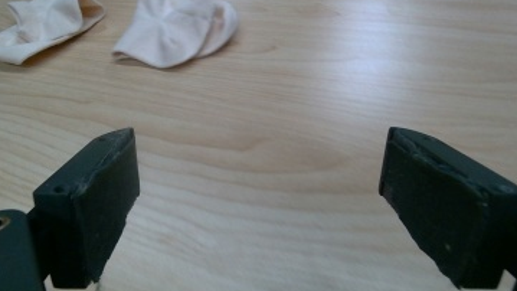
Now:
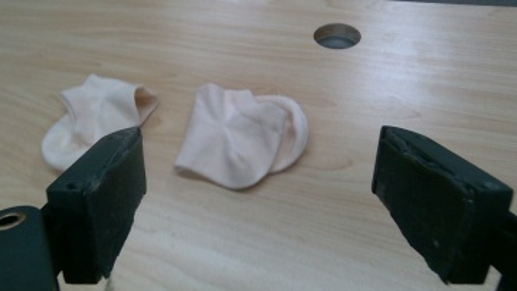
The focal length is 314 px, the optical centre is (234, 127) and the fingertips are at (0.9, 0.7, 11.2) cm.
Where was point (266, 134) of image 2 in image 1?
[197, 22]
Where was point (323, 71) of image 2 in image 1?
out of view
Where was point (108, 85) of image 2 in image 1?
out of view
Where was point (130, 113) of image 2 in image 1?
[74, 16]
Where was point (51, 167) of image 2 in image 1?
out of view
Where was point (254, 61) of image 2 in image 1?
out of view
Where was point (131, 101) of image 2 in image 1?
[75, 4]
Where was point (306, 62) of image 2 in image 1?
out of view
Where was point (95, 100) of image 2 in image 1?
[42, 8]
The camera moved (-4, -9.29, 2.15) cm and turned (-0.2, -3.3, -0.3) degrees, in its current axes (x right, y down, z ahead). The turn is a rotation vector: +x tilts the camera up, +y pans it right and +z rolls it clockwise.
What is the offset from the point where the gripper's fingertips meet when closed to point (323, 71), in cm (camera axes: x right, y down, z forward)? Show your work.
Match in image 1: out of view, so can't triangulate
Depth by eye ≈ 30.6 cm
Right of the camera = (x - centre x) × depth / focal length = (323 - 234) × 30.6 / 314 = 8.7 cm
Down from the camera = (y - centre y) × depth / focal length = (71 - 127) × 30.6 / 314 = -5.5 cm
From the fingertips = (right, down, depth) - fingertips = (8.7, -5.5, 30.6) - (0.9, 0.7, 11.2) = (7.8, -6.2, 19.4) cm
If I closed now, would that point be between the fingertips? no
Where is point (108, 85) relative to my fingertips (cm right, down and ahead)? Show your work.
Match in image 1: out of view, so can't triangulate
Depth by eye ≈ 30.3 cm
Right of the camera = (x - centre x) × depth / focal length = (108 - 234) × 30.3 / 314 = -12.2 cm
Down from the camera = (y - centre y) × depth / focal length = (85 - 127) × 30.3 / 314 = -4.1 cm
From the fingertips = (right, down, depth) - fingertips = (-12.2, -4.1, 30.3) - (0.9, 0.7, 11.2) = (-13.1, -4.8, 19.1) cm
If I closed now, would that point be between the fingertips? no
